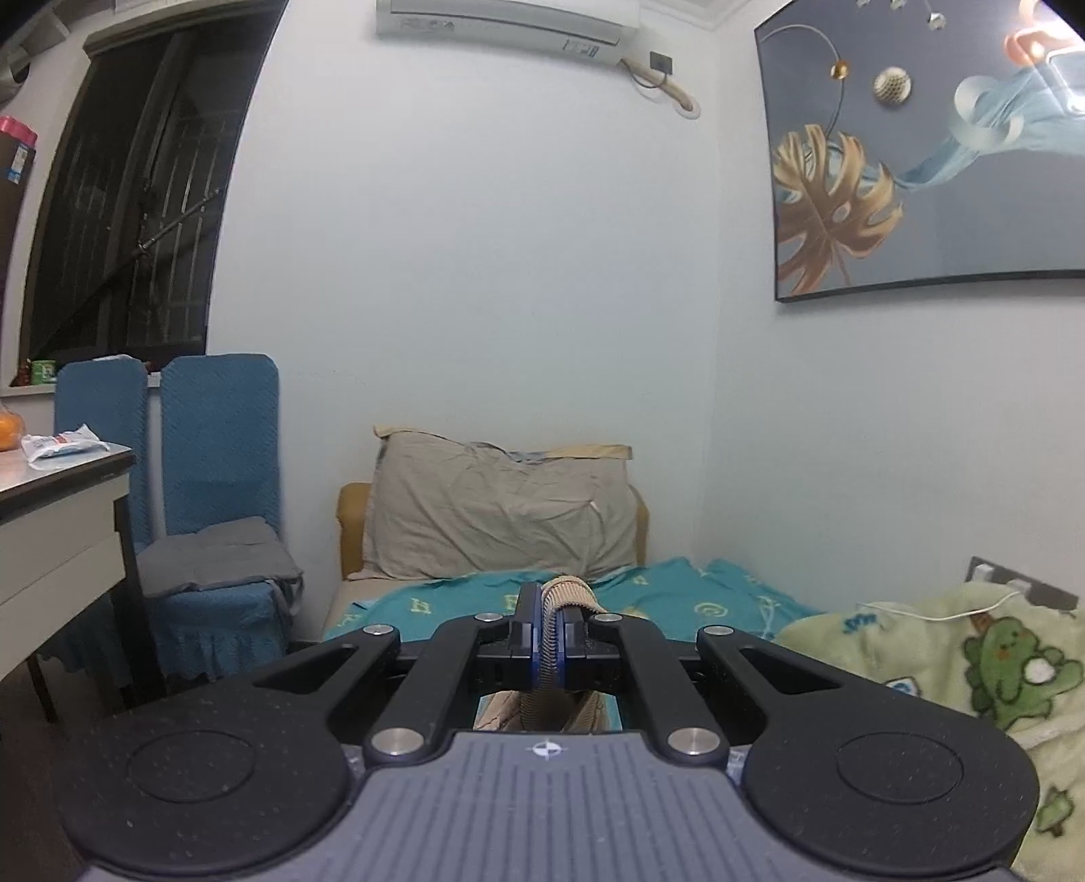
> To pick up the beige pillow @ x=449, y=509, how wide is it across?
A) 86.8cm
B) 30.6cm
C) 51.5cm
B) 30.6cm
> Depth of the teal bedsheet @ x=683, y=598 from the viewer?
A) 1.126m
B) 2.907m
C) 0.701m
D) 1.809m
A) 1.126m
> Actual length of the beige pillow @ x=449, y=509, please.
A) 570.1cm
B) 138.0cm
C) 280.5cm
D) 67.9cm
D) 67.9cm
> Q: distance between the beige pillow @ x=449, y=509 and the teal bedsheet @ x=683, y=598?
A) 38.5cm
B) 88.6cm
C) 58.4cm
C) 58.4cm
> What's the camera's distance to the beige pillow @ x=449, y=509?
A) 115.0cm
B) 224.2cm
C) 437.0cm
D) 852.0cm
A) 115.0cm
